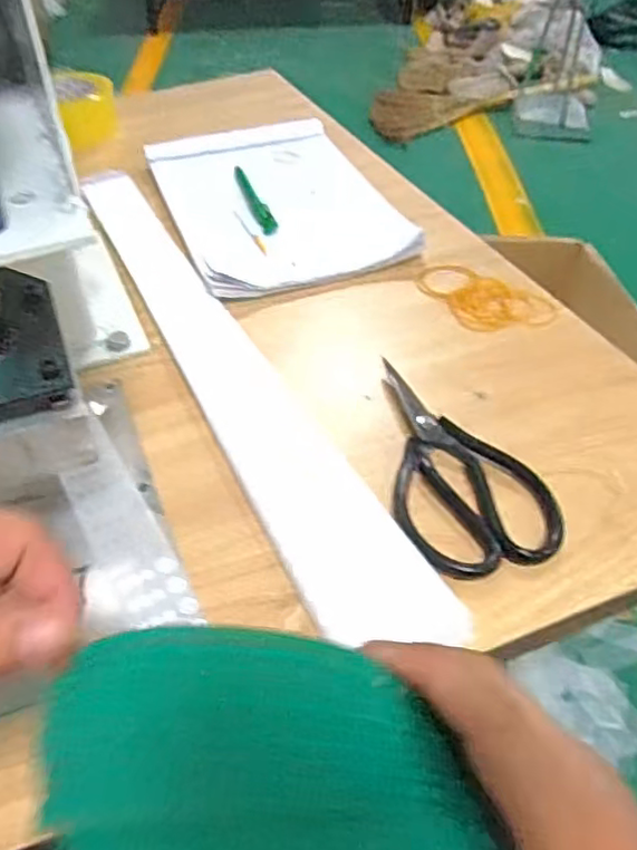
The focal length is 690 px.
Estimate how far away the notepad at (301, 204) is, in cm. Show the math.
Opposite edges: (197, 273), (418, 227)
Real span ~ 23.5 cm
Apparent span = sqrt((418 - 197)**2 + (273 - 227)**2) = 226 px
Depth = focal length * real span / apparent span = 690 * 23.5 / 226 = 71.7 cm
